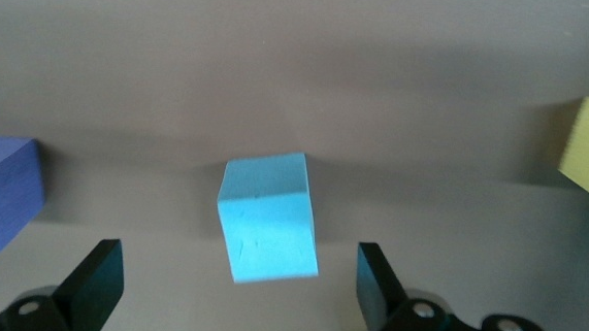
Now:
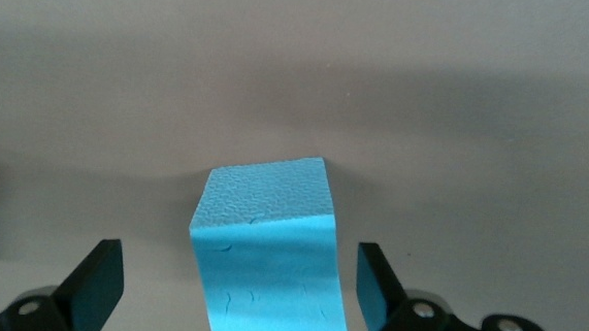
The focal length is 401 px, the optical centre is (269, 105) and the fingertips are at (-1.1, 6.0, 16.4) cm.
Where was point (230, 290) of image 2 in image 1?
[243, 240]
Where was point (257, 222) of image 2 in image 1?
[260, 197]
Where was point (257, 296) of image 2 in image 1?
[260, 243]
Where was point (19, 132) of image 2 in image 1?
[90, 135]
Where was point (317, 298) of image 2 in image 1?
[298, 244]
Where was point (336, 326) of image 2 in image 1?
[310, 261]
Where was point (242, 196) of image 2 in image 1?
[250, 180]
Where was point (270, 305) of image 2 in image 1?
[268, 249]
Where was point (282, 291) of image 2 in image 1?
[276, 240]
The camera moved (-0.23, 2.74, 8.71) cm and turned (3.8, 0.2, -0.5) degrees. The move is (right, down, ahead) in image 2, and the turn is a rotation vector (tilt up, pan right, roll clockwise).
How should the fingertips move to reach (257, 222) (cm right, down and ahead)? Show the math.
Match in image 1: (260, 197)
Lens distortion: small
With the camera's turn undone = (260, 197) rotated by (-3.8, -0.2, 0.5) degrees = (257, 225)
Shift in y = 225 - 222 = 3 px, too small to triangulate
Depth: about 15.4 cm
Right of the camera = (x - centre x) * depth / focal length = (257 - 269) * 15.4 / 401 = -0.5 cm
Down from the camera = (y - centre y) * depth / focal length = (222 - 105) * 15.4 / 401 = 4.5 cm
Offset = (right, down, depth) - fingertips = (-0.5, 4.5, 15.4) - (-1.1, 6.0, 16.4) = (0.6, -1.5, -1.0) cm
Between the fingers? maybe
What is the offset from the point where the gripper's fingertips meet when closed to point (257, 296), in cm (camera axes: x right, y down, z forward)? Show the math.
Match in image 1: (260, 243)
Lens distortion: small
With the camera's turn undone = (260, 243) rotated by (-3.8, -0.2, 0.5) degrees = (257, 273)
Shift in y = 273 - 296 = -23 px
Pixels from centre = 273 - 105 = 168 px
Depth = (focal length * move down - pixels from centre * move ahead) / shift = (401 * 2.74 - 168 * 8.71) / (-23) = (1098.74 - 1463.28) / (-23) = -364.54 / (-23) = 15.8 cm
Right of the camera = (x - centre x) * depth / focal length = (257 - 269) * 15.8 / 401 = -0.5 cm
Down from the camera = (y - centre y) * depth / focal length = (296 - 105) * 15.8 / 401 = 7.5 cm
Offset = (right, down, depth) - fingertips = (-0.5, 7.5, 15.8) - (-1.1, 6.0, 16.4) = (0.6, 1.5, -0.6) cm
Between the fingers? maybe
